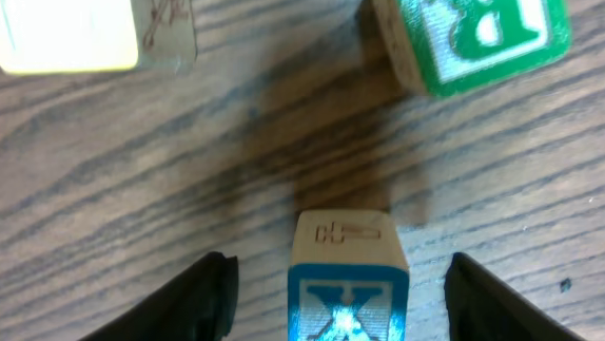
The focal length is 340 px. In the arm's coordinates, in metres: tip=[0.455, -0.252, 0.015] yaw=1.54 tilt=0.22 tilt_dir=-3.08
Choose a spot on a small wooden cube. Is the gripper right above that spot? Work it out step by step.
Small wooden cube: pixel (347, 273)
Going straight down, the gripper lands at: (325, 273)
Offset right in the picture: about 0.006 m
Offset up in the picture: about 0.008 m
Picture right, in the arm's axes = (cos(yaw), sin(yaw)) = (cos(1.54), sin(1.54)) = (0.031, 1.000)
Picture up, in the arm's axes = (-sin(yaw), cos(yaw)) = (-1.000, 0.031)
Move = offset right * picture right + offset up * picture up = 0.006 * (0.031, 1.000) + 0.008 * (-1.000, 0.031) = (-0.008, 0.006) m
Goal = tip + move = (0.455, -0.252) + (-0.008, 0.006) = (0.447, -0.246) m
Distance to move = sqrt((-0.008)^2 + 0.006^2) = 0.010 m
Lined up (within 0.02 m)? 0.010 < 0.02, so yes
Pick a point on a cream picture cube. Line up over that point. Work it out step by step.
Cream picture cube: pixel (90, 15)
Going straight down, the gripper lands at: (325, 273)
Offset right in the picture: about -0.046 m
Offset up in the picture: about 0.065 m
Picture right, in the arm's axes = (cos(yaw), sin(yaw)) = (cos(1.54), sin(1.54)) = (0.031, 1.000)
Picture up, in the arm's axes = (-sin(yaw), cos(yaw)) = (-1.000, 0.031)
Move = offset right * picture right + offset up * picture up = -0.046 * (0.031, 1.000) + 0.065 * (-1.000, 0.031) = (-0.066, -0.044) m
Goal = tip + move = (0.455, -0.252) + (-0.066, -0.044) = (0.389, -0.296) m
Distance to move = sqrt((-0.066)^2 + (-0.044)^2) = 0.079 m
Lined up before moving (within 0.02 m)? 0.079 >= 0.02, so no
